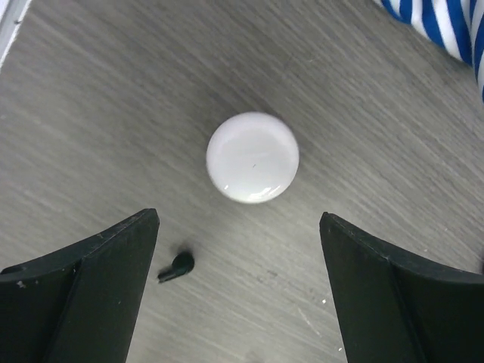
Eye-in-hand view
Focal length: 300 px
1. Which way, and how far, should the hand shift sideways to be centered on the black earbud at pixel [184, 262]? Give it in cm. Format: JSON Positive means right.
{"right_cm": -3.5}
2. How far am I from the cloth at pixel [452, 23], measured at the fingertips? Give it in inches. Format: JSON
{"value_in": 5.0}
